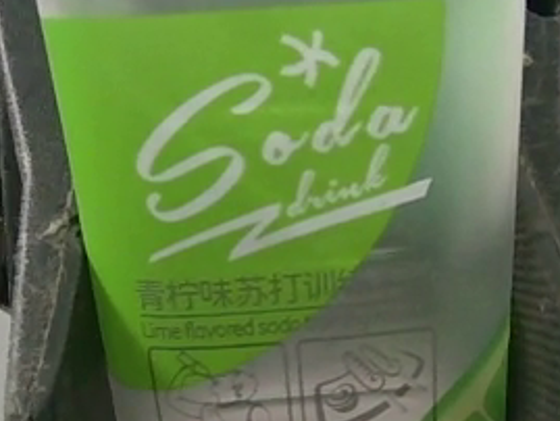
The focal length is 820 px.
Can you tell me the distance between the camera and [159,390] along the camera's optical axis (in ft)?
0.305

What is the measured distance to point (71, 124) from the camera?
0.089 metres

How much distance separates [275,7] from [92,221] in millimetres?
30

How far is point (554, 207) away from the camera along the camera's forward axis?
9.5cm

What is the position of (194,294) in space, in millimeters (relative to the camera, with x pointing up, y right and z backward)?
(-9, -9, -90)

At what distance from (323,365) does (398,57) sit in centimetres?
3.4

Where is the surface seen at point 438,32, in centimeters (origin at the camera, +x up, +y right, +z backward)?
(1.8, 1.6, -8.4)

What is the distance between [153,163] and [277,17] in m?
0.019

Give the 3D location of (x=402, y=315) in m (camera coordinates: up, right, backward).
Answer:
(-0.012, 0.014, -0.090)

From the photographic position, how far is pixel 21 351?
0.282 feet

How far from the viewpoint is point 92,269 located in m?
0.093

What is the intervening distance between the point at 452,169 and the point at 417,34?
1.5 cm

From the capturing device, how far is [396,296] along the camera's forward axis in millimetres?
90

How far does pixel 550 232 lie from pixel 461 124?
18mm

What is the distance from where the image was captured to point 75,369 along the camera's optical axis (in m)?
0.089

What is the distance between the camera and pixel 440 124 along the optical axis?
8.6 centimetres

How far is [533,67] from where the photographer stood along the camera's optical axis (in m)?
0.105

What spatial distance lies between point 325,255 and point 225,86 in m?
0.020
